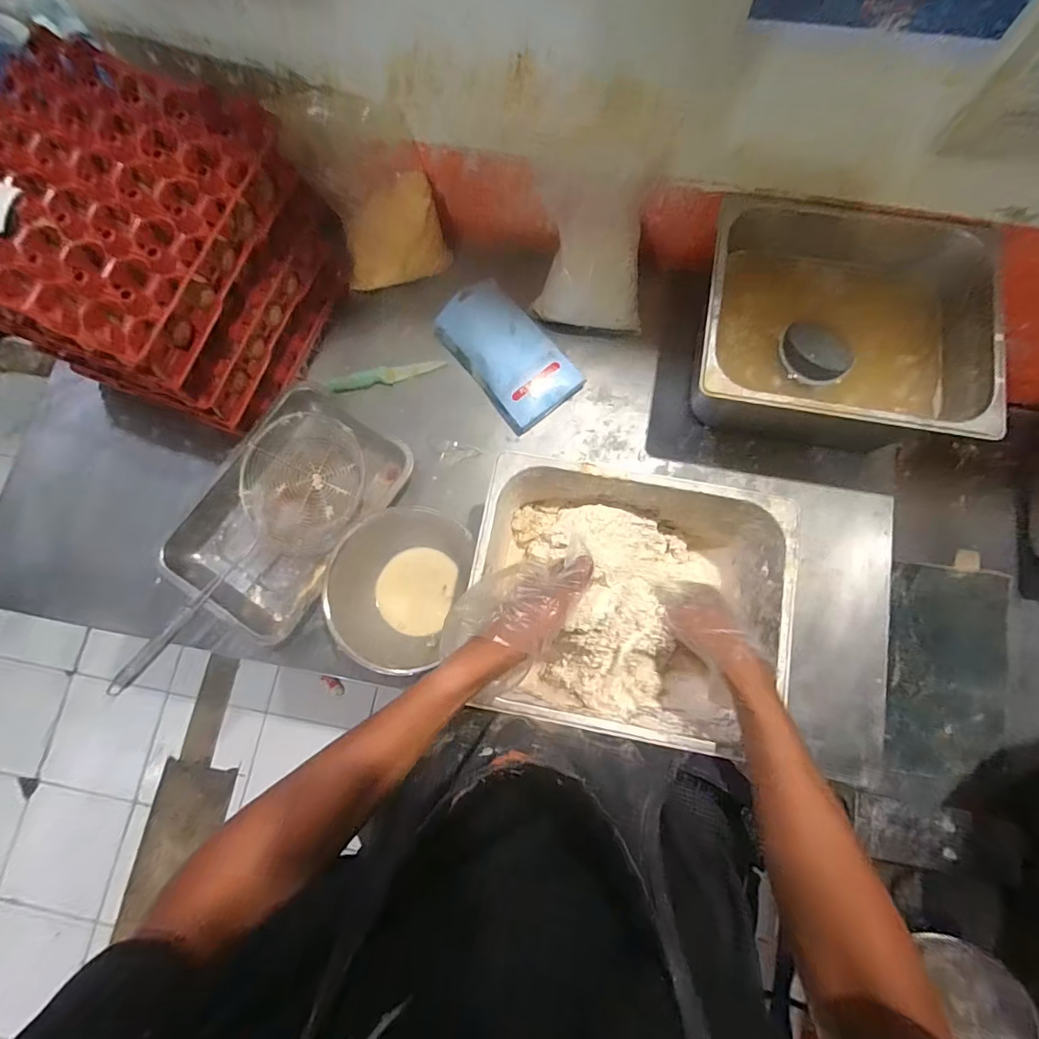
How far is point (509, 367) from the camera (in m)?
0.653
